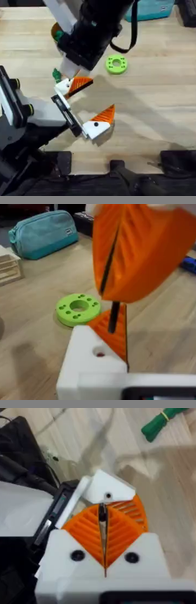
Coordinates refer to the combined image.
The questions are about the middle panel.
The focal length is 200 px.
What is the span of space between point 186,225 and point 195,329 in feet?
1.249

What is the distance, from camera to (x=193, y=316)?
0.431 m

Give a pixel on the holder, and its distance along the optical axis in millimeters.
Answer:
[66,313], 396 millimeters

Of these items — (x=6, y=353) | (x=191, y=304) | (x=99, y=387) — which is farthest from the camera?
(x=191, y=304)

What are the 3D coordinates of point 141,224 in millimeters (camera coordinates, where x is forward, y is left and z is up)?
(83, -18, 33)

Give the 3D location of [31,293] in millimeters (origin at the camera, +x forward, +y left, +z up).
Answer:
(468, 146, 20)

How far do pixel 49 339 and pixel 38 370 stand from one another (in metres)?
0.061

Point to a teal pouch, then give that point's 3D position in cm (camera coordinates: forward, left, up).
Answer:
(43, 234), at (59.1, 15.2, 19.2)

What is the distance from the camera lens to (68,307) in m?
0.404

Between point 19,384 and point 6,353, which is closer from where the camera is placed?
point 19,384

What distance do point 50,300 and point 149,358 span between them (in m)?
0.245

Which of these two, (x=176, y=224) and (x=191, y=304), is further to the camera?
(x=191, y=304)

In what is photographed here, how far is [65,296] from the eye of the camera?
1.527ft

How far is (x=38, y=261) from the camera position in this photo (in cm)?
58.1

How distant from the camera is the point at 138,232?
0.085 metres

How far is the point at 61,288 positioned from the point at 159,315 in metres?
0.239

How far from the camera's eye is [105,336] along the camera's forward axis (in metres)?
0.167

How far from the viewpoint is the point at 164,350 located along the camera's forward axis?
0.353m

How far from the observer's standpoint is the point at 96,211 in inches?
4.94
